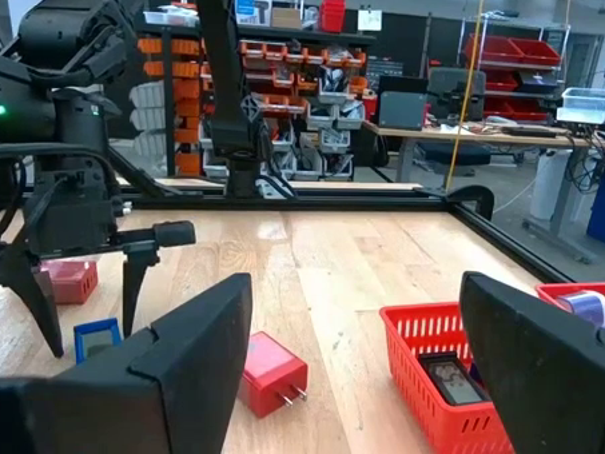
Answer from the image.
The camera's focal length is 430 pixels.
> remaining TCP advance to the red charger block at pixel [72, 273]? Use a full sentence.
The approach-axis offset between the TCP and the red charger block at pixel [72, 273] is 28.9 cm.
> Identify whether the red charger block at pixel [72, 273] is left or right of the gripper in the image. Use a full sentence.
Compared with the jaws, the red charger block at pixel [72, 273] is off to the left.
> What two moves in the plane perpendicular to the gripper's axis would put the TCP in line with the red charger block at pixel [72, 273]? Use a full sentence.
It's 25.5 cm to the left and 15.2 cm down in the gripper's frame.
